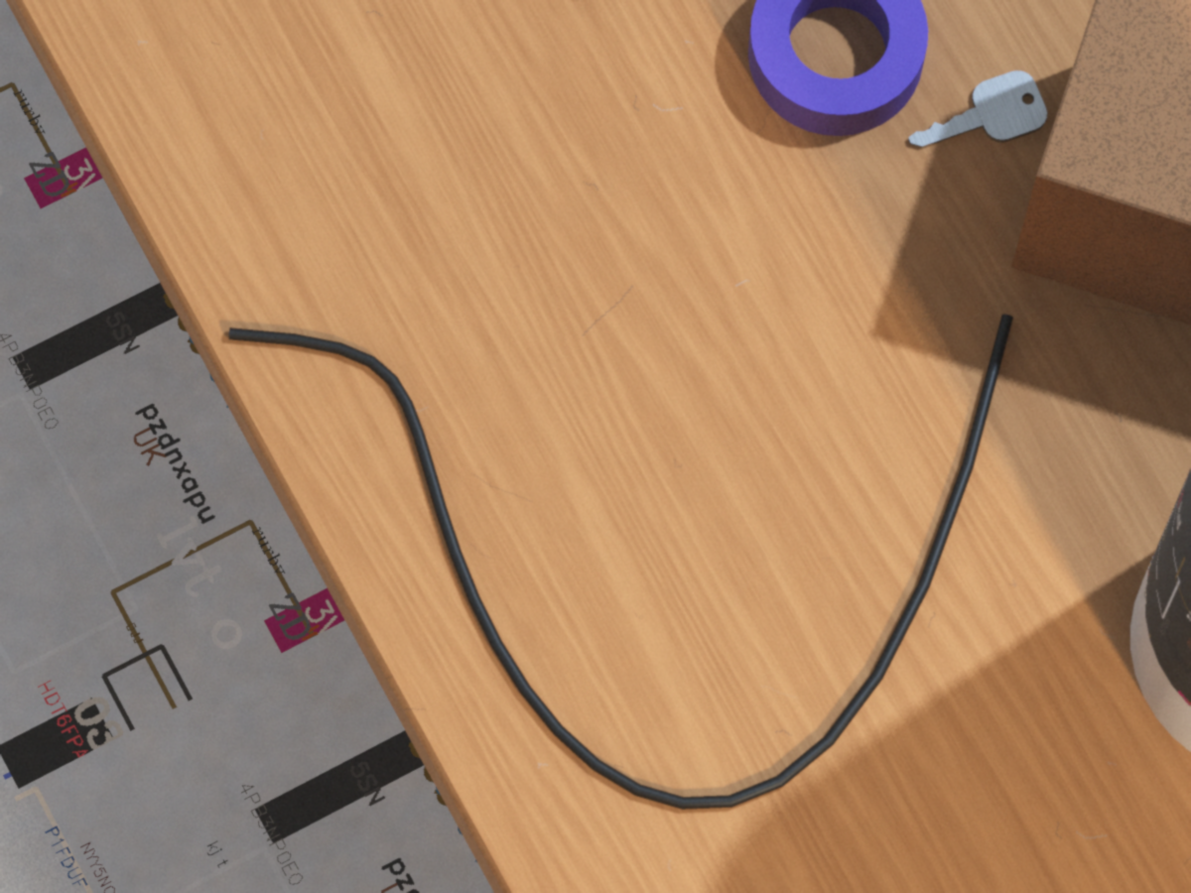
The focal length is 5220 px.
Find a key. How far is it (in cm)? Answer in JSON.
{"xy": [993, 112], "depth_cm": 166.3}
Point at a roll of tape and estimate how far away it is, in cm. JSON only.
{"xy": [837, 96], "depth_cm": 164.6}
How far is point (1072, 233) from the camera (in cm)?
160.4
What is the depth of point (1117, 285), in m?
1.633
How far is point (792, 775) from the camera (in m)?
1.597
